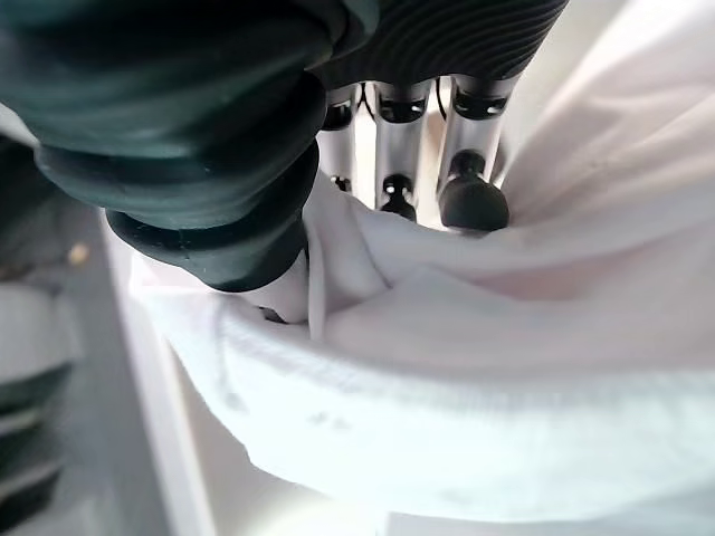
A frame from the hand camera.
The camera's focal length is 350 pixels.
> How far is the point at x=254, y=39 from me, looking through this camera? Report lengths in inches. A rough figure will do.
Estimated at 2 in.
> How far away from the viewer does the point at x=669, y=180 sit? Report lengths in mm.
Around 119 mm.
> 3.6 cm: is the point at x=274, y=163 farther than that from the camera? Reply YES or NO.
YES
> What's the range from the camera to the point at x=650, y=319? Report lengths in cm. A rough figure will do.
Depth: 10 cm.
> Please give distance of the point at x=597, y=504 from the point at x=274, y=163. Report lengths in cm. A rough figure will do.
approx 13 cm
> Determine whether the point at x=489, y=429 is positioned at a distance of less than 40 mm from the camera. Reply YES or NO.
NO
